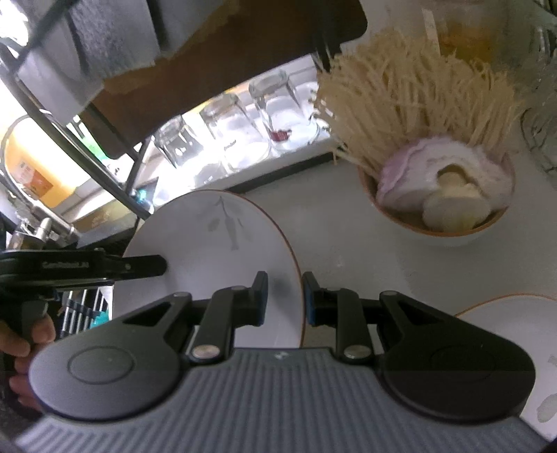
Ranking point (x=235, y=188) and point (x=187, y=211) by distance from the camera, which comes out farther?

point (x=235, y=188)

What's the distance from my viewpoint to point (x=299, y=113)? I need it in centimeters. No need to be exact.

30 cm

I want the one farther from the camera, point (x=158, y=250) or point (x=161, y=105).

point (x=161, y=105)

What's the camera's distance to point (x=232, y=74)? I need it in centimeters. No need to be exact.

26 cm

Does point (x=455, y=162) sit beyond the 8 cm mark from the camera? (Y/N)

Y

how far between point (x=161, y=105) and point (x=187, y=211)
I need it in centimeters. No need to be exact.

18 cm

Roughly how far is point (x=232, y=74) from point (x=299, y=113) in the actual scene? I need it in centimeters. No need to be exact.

9 cm

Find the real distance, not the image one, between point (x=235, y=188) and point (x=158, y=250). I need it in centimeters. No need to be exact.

13 cm

